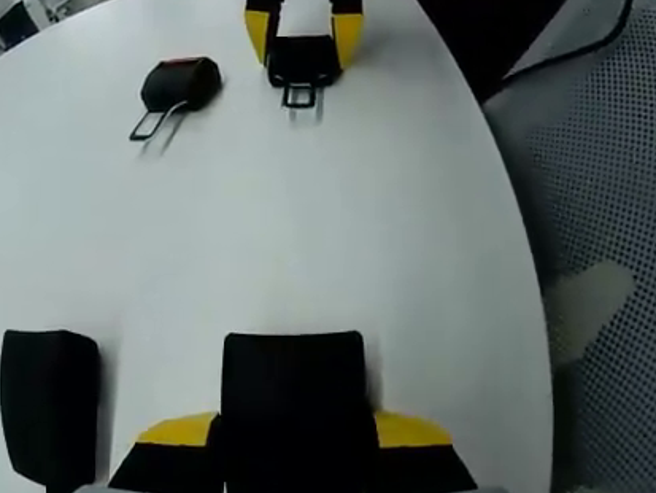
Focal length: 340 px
Find the distance between the surface at <361, 352> and the camera.
[A] 75 millimeters
[B] 109 millimeters
B
Find the distance between the surface at <380, 121> and the surface at <170, 186>.
[A] 137 millimeters
[B] 72 millimeters
A
How do the surface at <380, 121> and the surface at <100, 350> compare, which is closer to the camera?
[A] the surface at <100, 350>
[B] the surface at <380, 121>
A
Does the surface at <267, 218> fall at a range of less than 400 millimeters from the camera?
[A] Yes
[B] No
A
Is the surface at <170, 186> more than 110 millimeters from where the picture was taken?
[A] No
[B] Yes
B
I want to know how far the surface at <539, 223> is from the camera.
[A] 40 millimeters
[B] 84 millimeters
[C] 19 millimeters
[D] 175 millimeters
D
